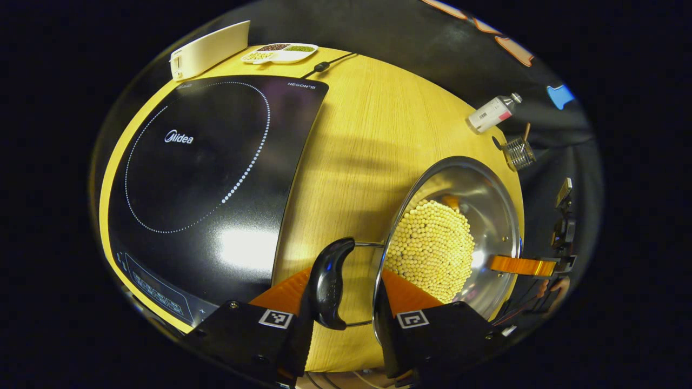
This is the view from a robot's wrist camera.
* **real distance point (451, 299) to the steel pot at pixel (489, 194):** 17 centimetres
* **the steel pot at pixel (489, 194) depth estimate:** 18 centimetres
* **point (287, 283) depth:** 10 centimetres
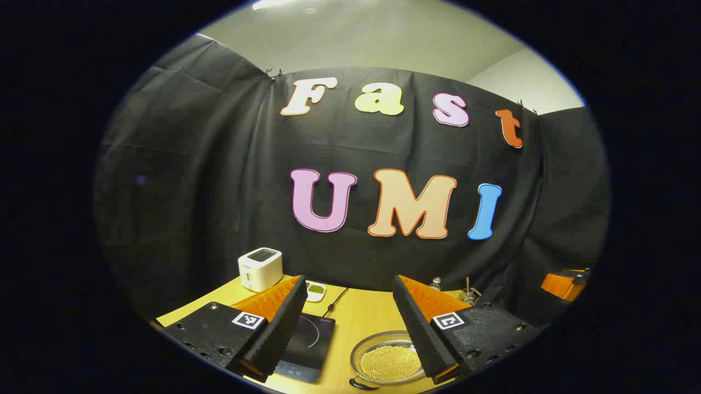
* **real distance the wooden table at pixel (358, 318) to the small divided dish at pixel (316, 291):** 24 centimetres
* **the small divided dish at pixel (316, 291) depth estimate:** 67 centimetres
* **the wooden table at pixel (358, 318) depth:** 52 centimetres
